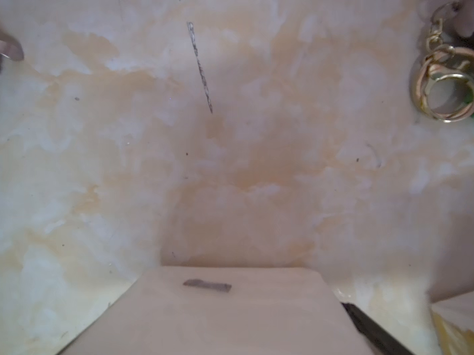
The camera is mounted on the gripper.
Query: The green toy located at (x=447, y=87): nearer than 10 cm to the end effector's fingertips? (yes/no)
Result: No.
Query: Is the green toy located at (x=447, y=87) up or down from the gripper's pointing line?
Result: Up.
